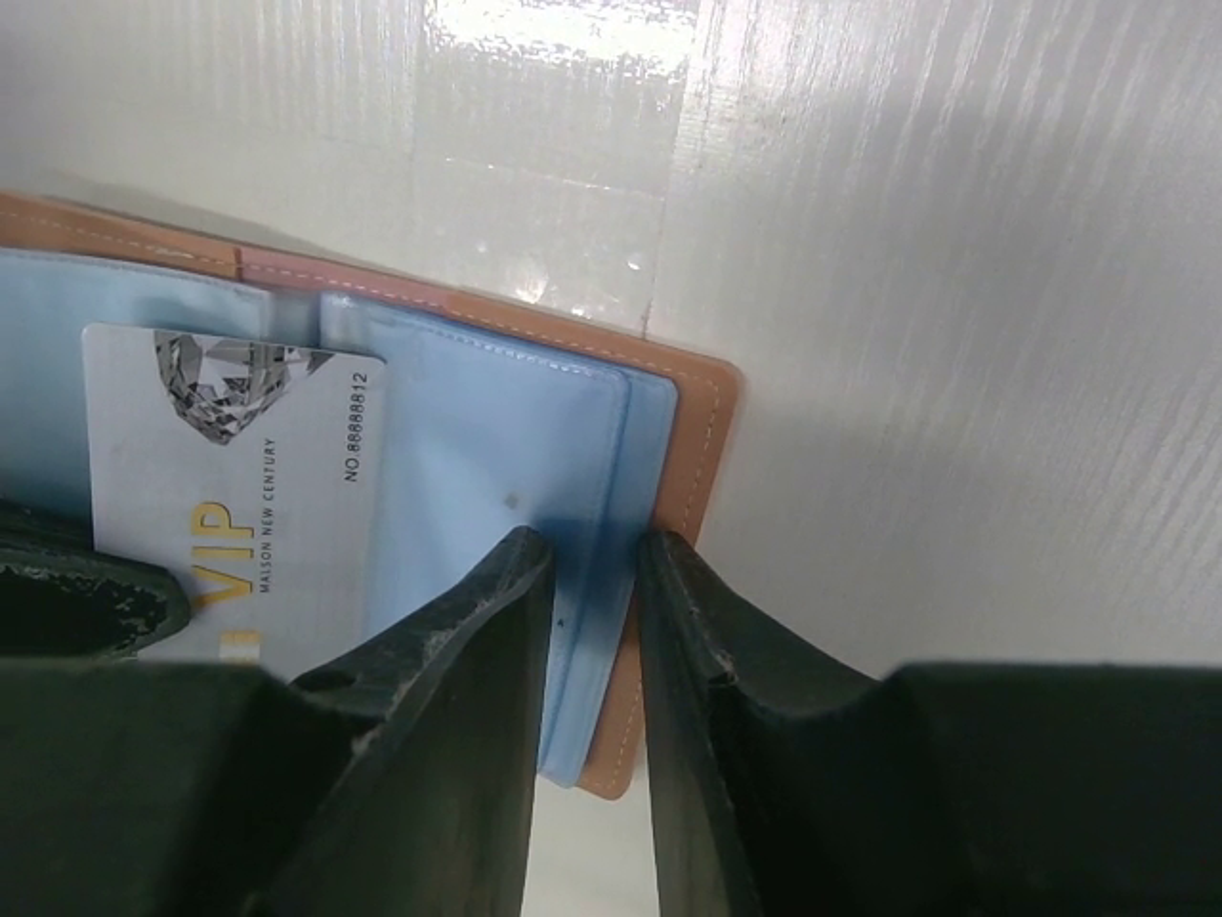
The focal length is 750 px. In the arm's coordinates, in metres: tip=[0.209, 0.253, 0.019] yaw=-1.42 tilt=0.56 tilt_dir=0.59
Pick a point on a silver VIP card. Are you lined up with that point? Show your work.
Silver VIP card: pixel (235, 449)
Spot straight below the gripper: (595, 544)
Offset right in the image ≈ -0.071 m
Offset up in the image ≈ 0.017 m
Image right, in the arm's axes = (cos(yaw), sin(yaw)) = (cos(-1.42), sin(-1.42)) = (0.150, -0.989)
Image up, in the arm's axes = (-sin(yaw), cos(yaw)) = (0.989, 0.150)
Move = offset right × image right + offset up × image up = -0.071 × (0.150, -0.989) + 0.017 × (0.989, 0.150) = (0.006, 0.073) m
Target = tip + move = (0.209, 0.253) + (0.006, 0.073) = (0.215, 0.326) m
Length of the move = √(0.006² + 0.073²) = 0.073 m
Lined up (within 0.02 m)? 0.073 ≥ 0.02, so no
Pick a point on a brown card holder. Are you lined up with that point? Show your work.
Brown card holder: pixel (31, 224)
Spot straight below the gripper: (595, 544)
Offset right in the image ≈ -0.126 m
Offset up in the image ≈ 0.059 m
Image right, in the arm's axes = (cos(yaw), sin(yaw)) = (cos(-1.42), sin(-1.42)) = (0.150, -0.989)
Image up, in the arm's axes = (-sin(yaw), cos(yaw)) = (0.989, 0.150)
Move = offset right × image right + offset up × image up = -0.126 × (0.150, -0.989) + 0.059 × (0.989, 0.150) = (0.039, 0.133) m
Target = tip + move = (0.209, 0.253) + (0.039, 0.133) = (0.248, 0.386) m
Length of the move = √(0.039² + 0.133²) = 0.139 m
Lined up (within 0.02 m)? 0.139 ≥ 0.02, so no
